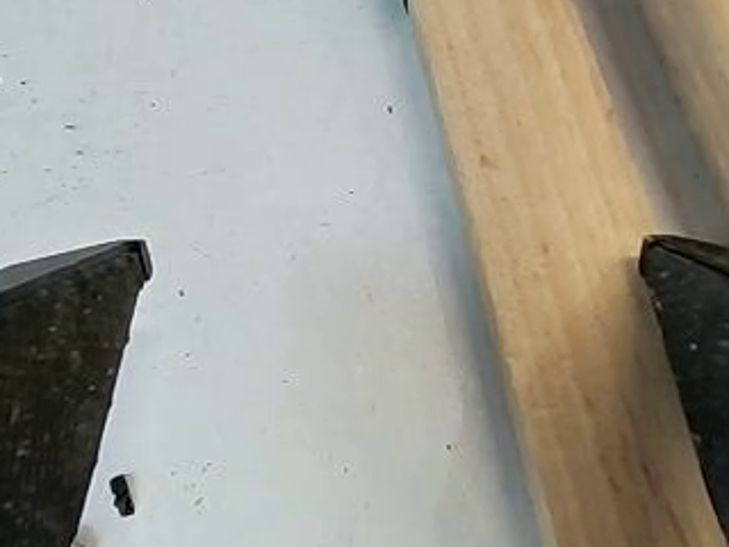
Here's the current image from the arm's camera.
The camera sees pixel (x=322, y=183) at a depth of 5 inches.
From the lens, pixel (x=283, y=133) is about 5 inches away.
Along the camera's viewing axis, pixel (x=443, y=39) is 5 inches out.
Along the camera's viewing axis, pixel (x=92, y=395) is 3 inches out.
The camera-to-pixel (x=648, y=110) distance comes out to 5 inches.
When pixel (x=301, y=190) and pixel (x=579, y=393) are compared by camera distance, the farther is pixel (x=301, y=190).
